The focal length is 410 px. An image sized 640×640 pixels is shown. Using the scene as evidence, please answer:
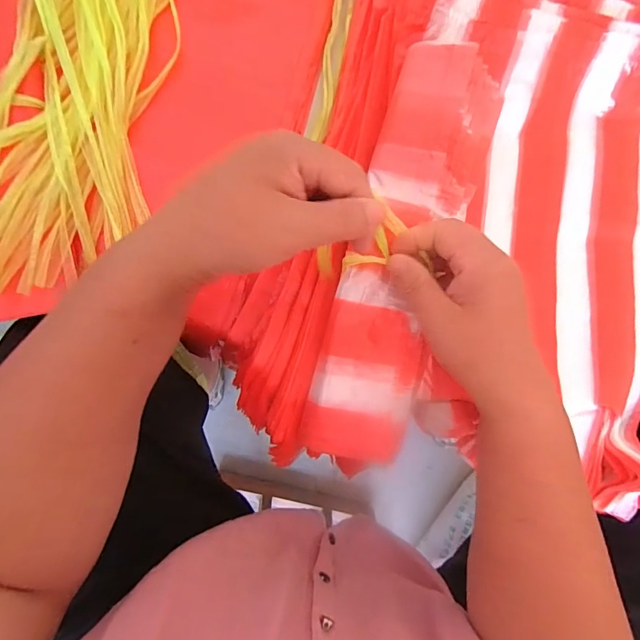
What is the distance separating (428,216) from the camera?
0.307 meters

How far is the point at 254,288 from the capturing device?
371 millimetres

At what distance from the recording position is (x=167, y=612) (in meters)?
0.247

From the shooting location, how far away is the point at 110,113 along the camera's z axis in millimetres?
337

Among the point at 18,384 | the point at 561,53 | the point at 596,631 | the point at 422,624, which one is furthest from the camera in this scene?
the point at 561,53

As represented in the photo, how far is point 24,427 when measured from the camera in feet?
0.729

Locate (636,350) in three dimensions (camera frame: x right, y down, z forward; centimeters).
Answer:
(29.0, 2.8, 37.4)

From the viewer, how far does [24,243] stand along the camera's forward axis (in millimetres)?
313

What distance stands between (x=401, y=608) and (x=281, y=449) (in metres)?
0.160

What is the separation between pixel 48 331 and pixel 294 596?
0.832ft

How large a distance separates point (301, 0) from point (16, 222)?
0.323 metres

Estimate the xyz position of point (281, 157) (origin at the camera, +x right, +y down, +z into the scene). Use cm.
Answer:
(-2.0, -8.3, 20.7)

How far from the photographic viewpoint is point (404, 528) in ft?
2.638

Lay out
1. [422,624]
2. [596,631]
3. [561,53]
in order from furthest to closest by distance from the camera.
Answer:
[561,53]
[422,624]
[596,631]

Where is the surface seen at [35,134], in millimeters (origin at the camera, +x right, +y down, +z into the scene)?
(-222, -145, 319)

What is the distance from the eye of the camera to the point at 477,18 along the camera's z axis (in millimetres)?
328

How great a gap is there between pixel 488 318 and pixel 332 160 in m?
0.135

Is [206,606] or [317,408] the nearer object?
[206,606]

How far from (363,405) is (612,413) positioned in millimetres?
252

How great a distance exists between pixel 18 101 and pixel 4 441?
0.268m

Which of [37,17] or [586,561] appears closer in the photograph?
[586,561]

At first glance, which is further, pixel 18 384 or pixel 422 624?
pixel 422 624

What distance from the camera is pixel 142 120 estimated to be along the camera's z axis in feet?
1.153
